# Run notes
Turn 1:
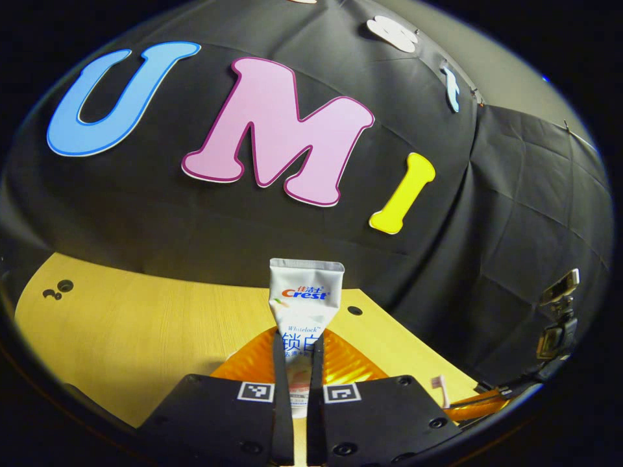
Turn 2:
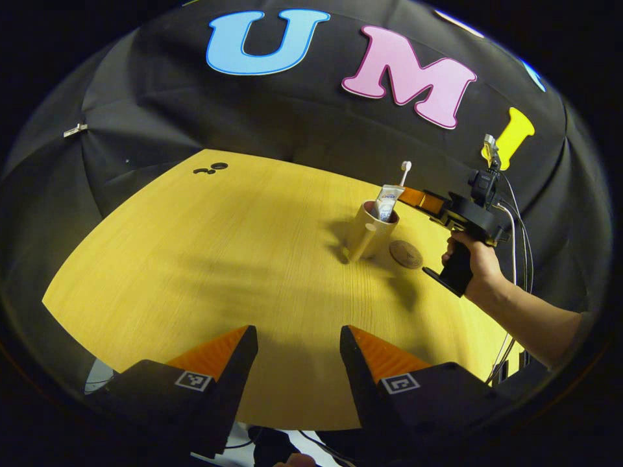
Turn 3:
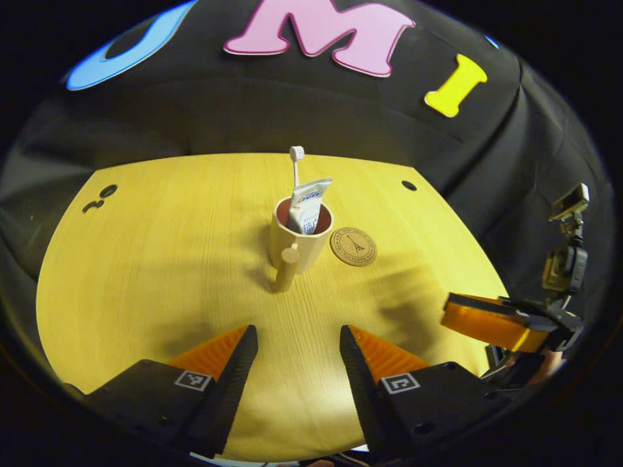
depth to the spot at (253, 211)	0.381 meters
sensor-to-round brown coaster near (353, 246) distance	0.375 meters
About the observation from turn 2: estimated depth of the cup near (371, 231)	0.316 meters
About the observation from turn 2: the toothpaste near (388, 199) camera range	0.322 meters
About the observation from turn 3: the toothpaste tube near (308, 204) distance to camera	0.220 meters
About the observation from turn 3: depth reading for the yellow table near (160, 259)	0.265 meters
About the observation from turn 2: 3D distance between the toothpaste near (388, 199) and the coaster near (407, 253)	0.199 meters
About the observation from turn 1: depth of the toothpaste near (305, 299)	0.129 meters
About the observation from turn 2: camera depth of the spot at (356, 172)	0.648 meters
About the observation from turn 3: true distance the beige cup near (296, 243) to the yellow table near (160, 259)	0.226 meters
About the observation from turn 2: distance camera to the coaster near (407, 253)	0.450 meters
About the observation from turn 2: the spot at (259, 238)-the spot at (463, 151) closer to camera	the spot at (259, 238)
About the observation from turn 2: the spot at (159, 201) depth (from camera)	0.393 meters
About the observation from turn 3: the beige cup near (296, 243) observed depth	0.242 meters
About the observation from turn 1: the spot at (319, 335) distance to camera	0.116 meters
